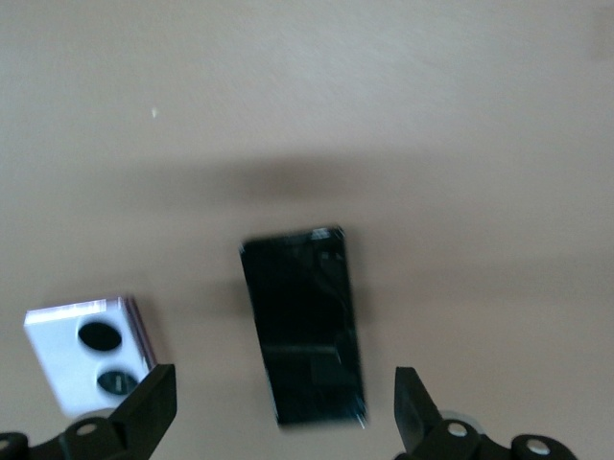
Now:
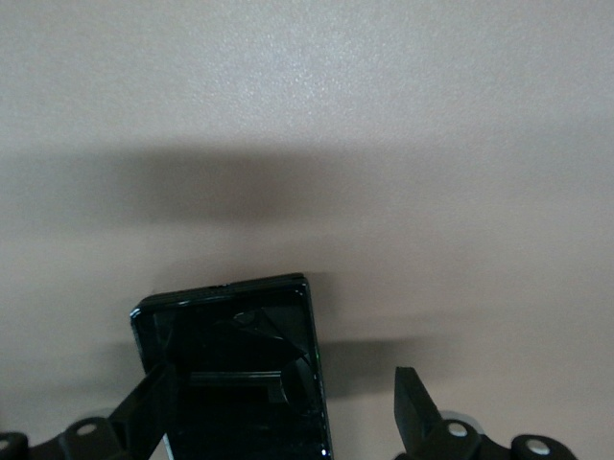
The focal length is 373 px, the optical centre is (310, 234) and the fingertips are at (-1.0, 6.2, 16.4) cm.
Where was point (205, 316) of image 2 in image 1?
[284, 255]
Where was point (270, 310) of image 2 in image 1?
[323, 260]
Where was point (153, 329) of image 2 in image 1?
[251, 261]
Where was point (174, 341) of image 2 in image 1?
[264, 275]
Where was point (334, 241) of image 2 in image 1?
[363, 208]
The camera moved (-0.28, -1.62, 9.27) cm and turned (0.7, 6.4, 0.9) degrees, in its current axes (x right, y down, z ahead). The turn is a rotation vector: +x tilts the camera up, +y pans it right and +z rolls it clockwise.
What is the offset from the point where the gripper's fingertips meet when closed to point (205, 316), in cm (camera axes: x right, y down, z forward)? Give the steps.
In image 1: (284, 255)
Lens distortion: small
Without the rotation = (284, 255) rotated by (-0.7, -6.4, -0.9) degrees = (242, 261)
Disparity in y = 261 - 316 = -55 px
Pixels from centre = 261 - 234 = 27 px
Depth = (focal length × move down - pixels from centre × move ahead) / disparity = (373 × (-1.62) - 27 × 9.27) / (-55) = (-604.26 - 250.29) / (-55) = -854.55 / (-55) = 15.5 cm
Right of the camera = (x - centre x) × depth / focal length = (205 - 310) × 15.5 / 373 = -4.4 cm
Down from the camera = (y - centre y) × depth / focal length = (316 - 234) × 15.5 / 373 = 3.4 cm
Offset = (right, down, depth) - fingertips = (-4.4, 3.4, 15.5) - (-1.0, 6.2, 16.4) = (-3.4, -2.8, -0.9) cm
Between the fingers? no
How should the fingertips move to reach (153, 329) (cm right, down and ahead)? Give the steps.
In image 1: (251, 261)
Lens distortion: small
Without the rotation = (251, 261) rotated by (-0.7, -6.4, -0.9) degrees = (208, 268)
Disparity in y = 268 - 329 = -61 px
Pixels from centre = 268 - 234 = 34 px
Depth = (focal length × move down - pixels from centre × move ahead) / disparity = (373 × (-1.62) - 34 × 9.27) / (-61) = (-604.26 - 315.18) / (-61) = -919.44 / (-61) = 15.1 cm
Right of the camera = (x - centre x) × depth / focal length = (153 - 310) × 15.1 / 373 = -6.4 cm
Down from the camera = (y - centre y) × depth / focal length = (329 - 234) × 15.1 / 373 = 3.8 cm
Offset = (right, down, depth) - fingertips = (-6.4, 3.8, 15.1) - (-1.0, 6.2, 16.4) = (-5.4, -2.4, -1.3) cm
Between the fingers? no
